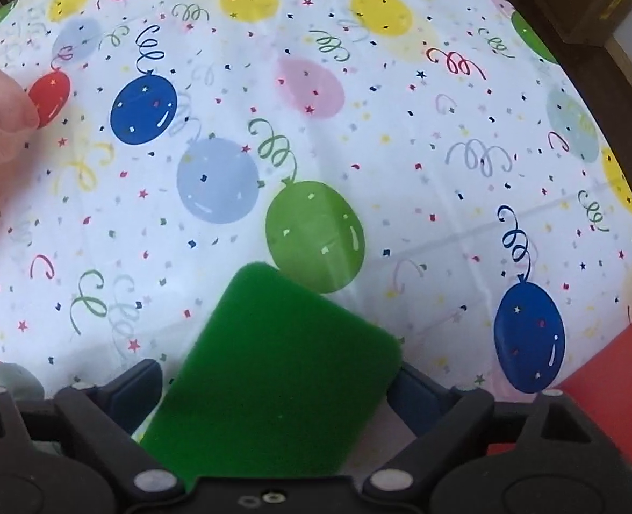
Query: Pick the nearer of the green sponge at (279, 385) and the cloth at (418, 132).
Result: For the green sponge at (279, 385) versus the cloth at (418, 132), closer to the camera is the green sponge.
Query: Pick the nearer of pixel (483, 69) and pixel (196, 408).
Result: For pixel (483, 69) versus pixel (196, 408), closer to the camera is pixel (196, 408).
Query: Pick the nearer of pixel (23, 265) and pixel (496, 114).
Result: For pixel (23, 265) versus pixel (496, 114), closer to the camera is pixel (23, 265).
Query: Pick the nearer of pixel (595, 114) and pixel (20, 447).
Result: For pixel (595, 114) versus pixel (20, 447), closer to the camera is pixel (20, 447).
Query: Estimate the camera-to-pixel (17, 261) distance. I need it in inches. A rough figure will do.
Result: The estimated depth of pixel (17, 261) from the camera is 6 inches.
